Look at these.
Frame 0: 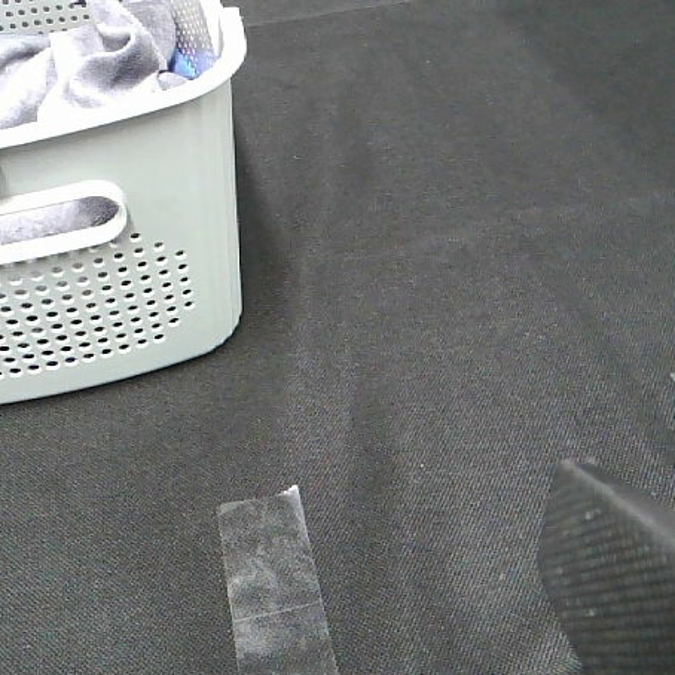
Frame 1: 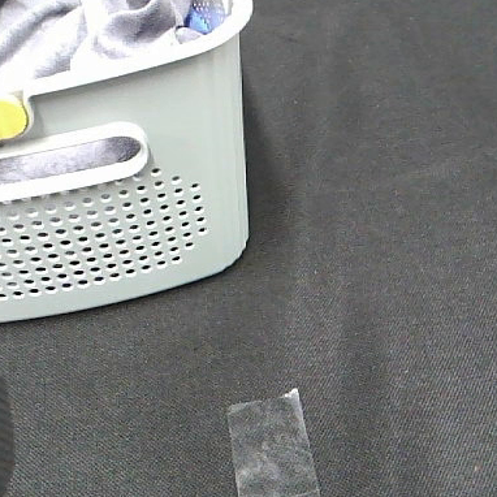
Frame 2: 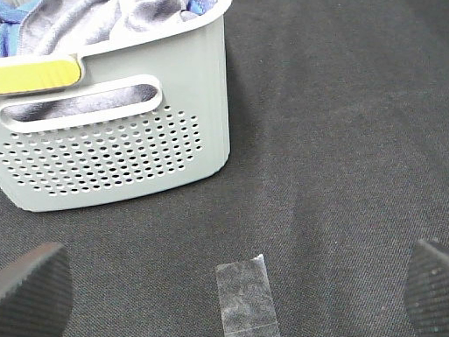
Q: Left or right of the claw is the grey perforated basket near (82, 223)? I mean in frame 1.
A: left
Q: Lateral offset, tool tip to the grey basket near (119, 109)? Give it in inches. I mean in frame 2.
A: 3.7 inches to the left
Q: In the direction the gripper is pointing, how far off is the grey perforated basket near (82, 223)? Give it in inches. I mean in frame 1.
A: 10.3 inches
